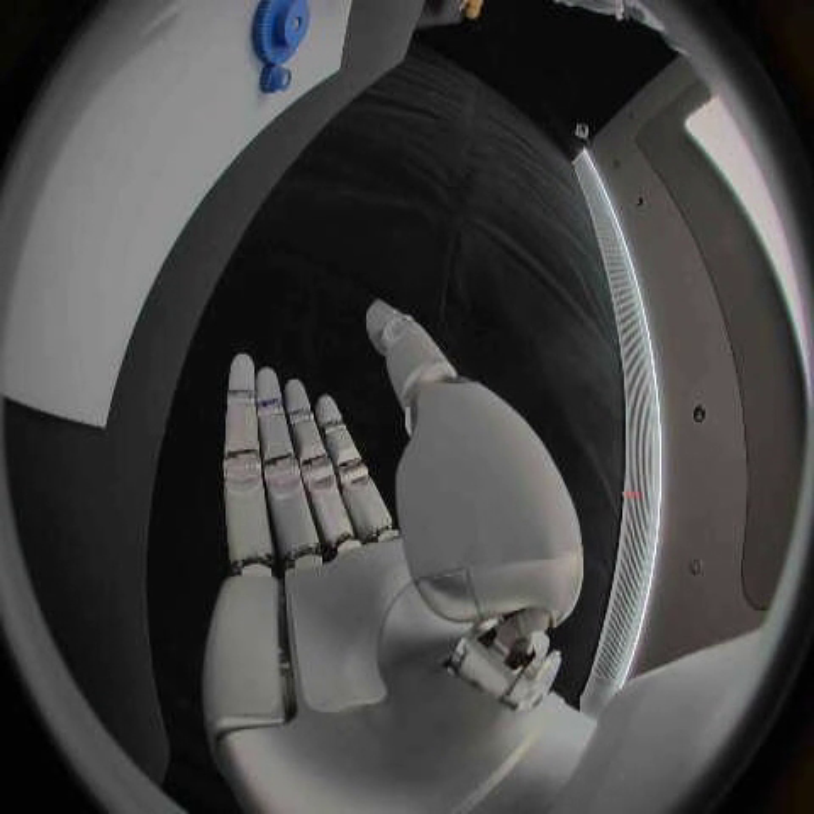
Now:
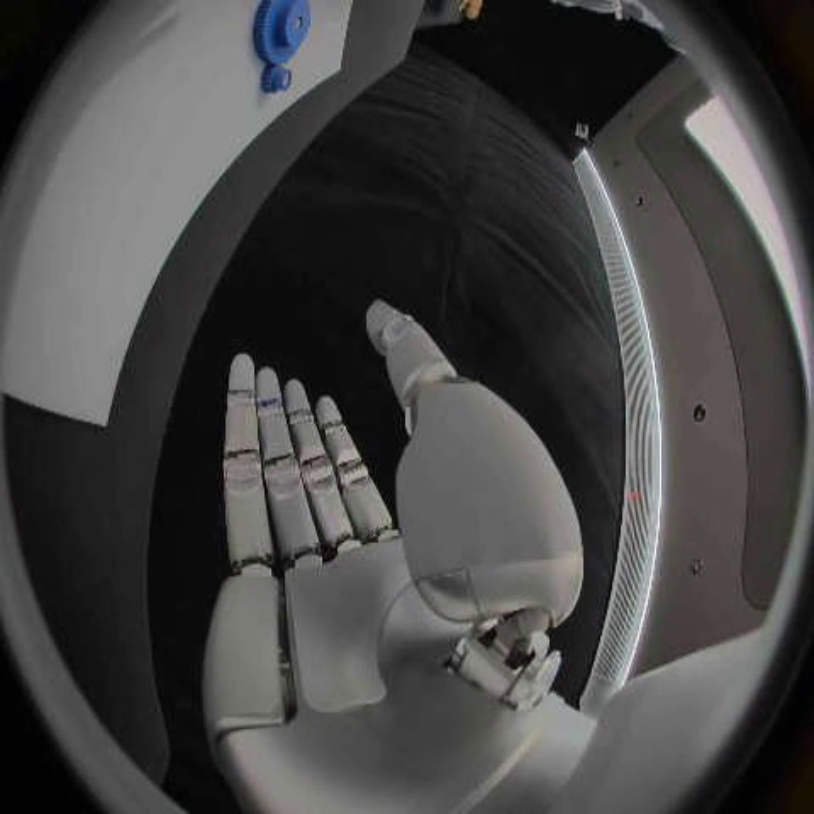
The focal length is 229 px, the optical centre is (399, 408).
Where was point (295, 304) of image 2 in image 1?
[295, 304]
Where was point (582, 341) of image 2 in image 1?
[582, 341]
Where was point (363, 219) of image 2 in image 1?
[363, 219]
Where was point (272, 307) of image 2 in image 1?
[271, 307]
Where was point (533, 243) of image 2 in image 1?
[533, 243]
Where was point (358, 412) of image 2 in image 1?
[358, 412]
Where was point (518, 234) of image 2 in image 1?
[517, 234]
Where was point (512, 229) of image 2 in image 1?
[512, 229]
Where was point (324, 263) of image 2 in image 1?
[324, 263]
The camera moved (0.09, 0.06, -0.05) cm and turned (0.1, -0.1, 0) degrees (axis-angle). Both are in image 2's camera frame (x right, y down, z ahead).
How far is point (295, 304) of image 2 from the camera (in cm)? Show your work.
Same point in image 1: (295, 304)
Lens distortion: too large to triangulate
Depth ≈ 57.1 cm
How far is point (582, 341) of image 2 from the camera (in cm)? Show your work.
Same point in image 1: (582, 341)
Lens distortion: too large to triangulate
Depth ≈ 93.1 cm
